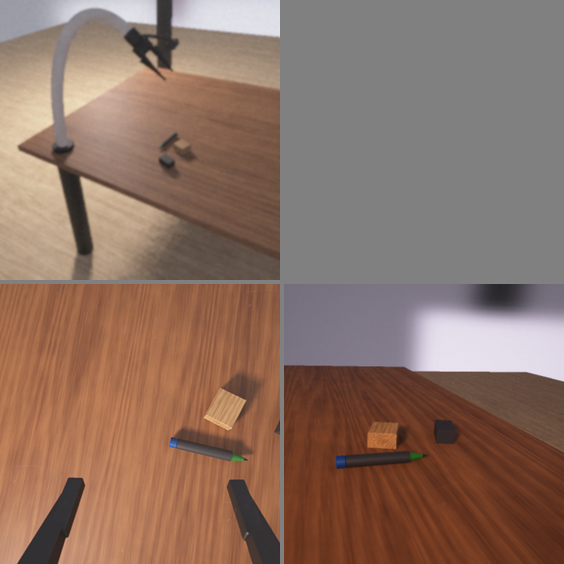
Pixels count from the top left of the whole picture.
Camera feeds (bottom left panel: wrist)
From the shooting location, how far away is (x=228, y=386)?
37.2cm

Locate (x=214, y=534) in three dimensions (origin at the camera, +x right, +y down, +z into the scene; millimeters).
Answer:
(124, 185, 343)

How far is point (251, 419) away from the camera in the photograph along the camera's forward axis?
0.358m

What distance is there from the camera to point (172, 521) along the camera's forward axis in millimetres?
357

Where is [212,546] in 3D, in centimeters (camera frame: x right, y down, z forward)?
(12.2, 20.4, 34.1)

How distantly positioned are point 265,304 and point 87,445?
0.431 metres

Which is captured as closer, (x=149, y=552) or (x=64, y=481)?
(x=149, y=552)

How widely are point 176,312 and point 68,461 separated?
0.356 meters

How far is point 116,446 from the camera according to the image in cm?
39.1

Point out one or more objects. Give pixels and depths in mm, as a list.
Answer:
- marker (205, 449): 347 mm
- block (224, 408): 341 mm

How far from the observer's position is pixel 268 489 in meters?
0.338

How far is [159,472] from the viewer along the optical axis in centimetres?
37.1

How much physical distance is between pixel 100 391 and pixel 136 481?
0.184 meters

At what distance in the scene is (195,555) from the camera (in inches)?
13.53

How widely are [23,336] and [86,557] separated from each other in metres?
0.451

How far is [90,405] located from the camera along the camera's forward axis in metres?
0.411
